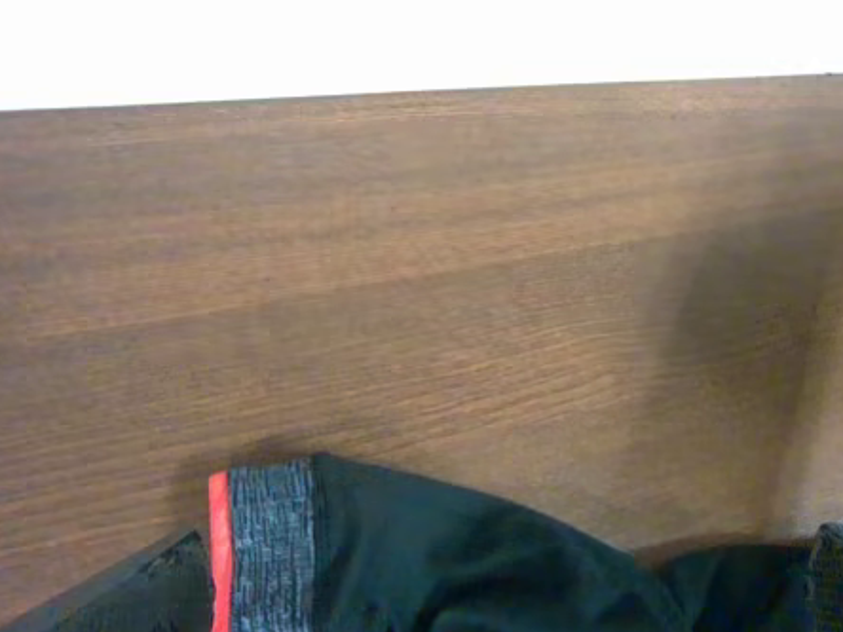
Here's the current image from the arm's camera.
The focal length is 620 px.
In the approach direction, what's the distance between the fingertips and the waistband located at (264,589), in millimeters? 111 mm
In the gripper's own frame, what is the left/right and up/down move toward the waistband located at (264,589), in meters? left: 0.102 m and down: 0.130 m
